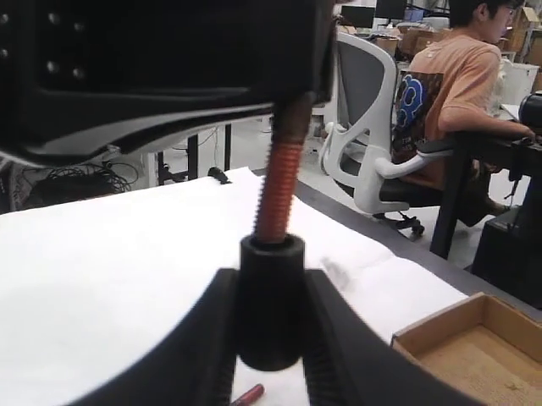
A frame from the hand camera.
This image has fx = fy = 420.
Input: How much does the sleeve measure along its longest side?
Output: ~21.9 cm
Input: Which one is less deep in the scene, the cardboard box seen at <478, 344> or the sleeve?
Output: the cardboard box
